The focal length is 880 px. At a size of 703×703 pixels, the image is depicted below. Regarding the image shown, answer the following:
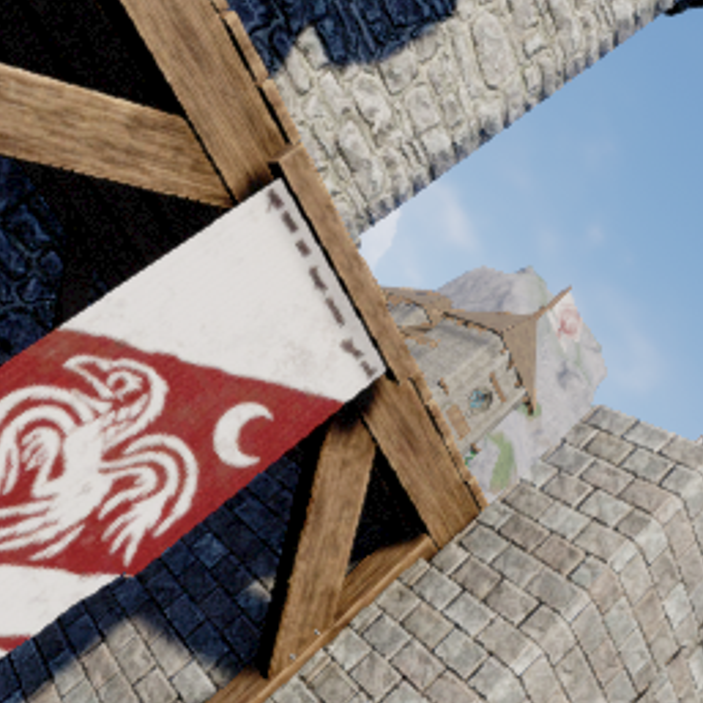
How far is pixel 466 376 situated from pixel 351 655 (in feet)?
176

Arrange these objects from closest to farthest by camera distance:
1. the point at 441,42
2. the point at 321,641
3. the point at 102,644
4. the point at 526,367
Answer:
the point at 321,641, the point at 102,644, the point at 441,42, the point at 526,367

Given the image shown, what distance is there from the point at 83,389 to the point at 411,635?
2204mm

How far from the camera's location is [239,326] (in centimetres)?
393

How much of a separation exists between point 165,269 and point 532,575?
248 cm

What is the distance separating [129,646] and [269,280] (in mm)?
2943

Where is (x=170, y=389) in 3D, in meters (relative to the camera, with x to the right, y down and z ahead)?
(-0.75, 0.17, 3.84)

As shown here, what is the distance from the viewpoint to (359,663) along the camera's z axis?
4.68m

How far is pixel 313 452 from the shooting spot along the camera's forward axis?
15.3 feet

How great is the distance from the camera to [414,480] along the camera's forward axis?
4.90 m

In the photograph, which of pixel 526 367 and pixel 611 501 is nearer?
pixel 611 501

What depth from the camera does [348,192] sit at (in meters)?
10.6

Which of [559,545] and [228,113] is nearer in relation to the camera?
[228,113]

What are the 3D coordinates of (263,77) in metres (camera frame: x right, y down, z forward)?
(-0.36, -1.18, 3.85)

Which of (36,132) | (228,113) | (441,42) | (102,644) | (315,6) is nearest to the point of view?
(36,132)

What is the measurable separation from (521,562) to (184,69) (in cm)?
299

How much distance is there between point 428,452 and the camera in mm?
4904

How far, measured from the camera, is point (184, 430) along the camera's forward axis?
3.91m

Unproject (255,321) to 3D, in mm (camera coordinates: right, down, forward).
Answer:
(-407, -130, 3958)

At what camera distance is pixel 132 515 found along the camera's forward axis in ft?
12.7

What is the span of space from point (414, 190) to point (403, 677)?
304 inches

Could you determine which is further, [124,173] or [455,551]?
[455,551]

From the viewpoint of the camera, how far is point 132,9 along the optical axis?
357 cm
